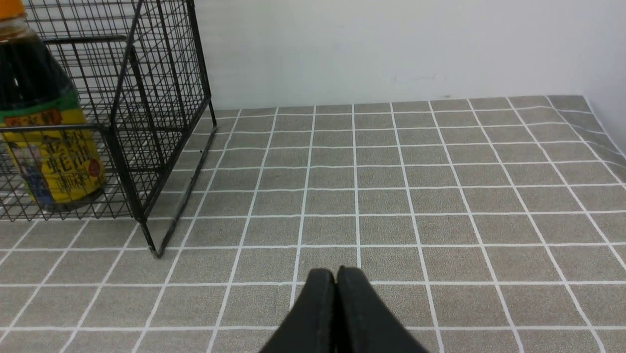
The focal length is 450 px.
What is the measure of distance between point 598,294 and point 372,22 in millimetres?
367

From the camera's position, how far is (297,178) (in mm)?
454

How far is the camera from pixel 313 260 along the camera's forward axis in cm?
35.3

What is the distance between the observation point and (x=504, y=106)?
56.1 centimetres

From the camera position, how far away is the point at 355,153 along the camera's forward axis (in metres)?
0.488

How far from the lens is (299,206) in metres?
0.414

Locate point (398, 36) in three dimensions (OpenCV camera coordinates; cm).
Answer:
(10.2, -16.7, 54.0)

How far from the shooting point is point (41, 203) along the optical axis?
0.396 m

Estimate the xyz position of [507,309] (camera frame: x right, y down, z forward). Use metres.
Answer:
(0.130, 0.089, 0.300)

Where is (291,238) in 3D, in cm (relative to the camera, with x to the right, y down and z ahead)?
(-1.8, 5.2, 37.6)

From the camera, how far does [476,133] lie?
0.508m

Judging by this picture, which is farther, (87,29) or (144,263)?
(87,29)

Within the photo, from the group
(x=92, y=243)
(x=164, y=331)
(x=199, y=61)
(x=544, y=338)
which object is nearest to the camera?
(x=544, y=338)

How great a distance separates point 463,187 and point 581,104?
0.249 meters

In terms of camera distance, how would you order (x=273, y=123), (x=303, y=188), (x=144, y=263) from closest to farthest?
1. (x=144, y=263)
2. (x=303, y=188)
3. (x=273, y=123)

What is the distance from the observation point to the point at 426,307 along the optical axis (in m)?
0.306

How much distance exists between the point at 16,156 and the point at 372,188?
29.9 centimetres

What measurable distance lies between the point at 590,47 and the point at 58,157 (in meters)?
0.579

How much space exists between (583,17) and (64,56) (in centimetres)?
61.1

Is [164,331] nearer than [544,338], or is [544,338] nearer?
[544,338]

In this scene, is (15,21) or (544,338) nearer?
(544,338)

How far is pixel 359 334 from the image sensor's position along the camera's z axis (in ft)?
0.266

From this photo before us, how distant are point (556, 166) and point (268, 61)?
34.4cm
